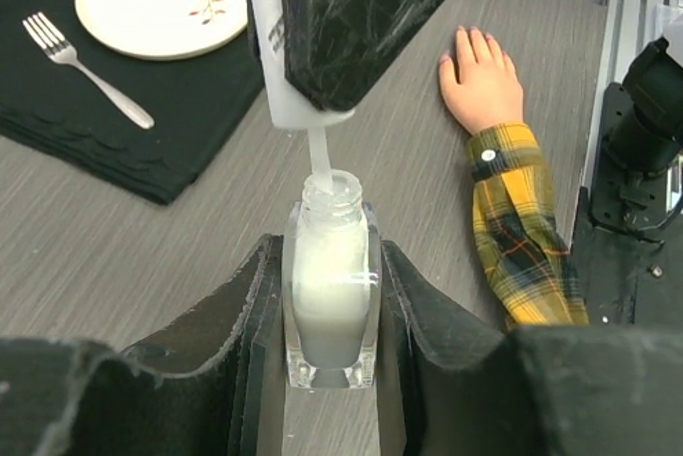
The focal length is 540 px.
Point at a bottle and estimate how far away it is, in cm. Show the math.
Pixel: (333, 242)
Endpoints: (283, 279), (380, 279)
Apparent size = 380 - 283 = 97 px
Actual size ≈ 2.0 cm
Distance = focal length * actual size / apparent size = 540 * 2.0 / 97 = 11.1 cm
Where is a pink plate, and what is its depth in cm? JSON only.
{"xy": [162, 0], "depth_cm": 62.7}
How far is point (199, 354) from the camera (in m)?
0.073
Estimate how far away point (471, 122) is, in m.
0.545
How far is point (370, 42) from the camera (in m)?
0.092
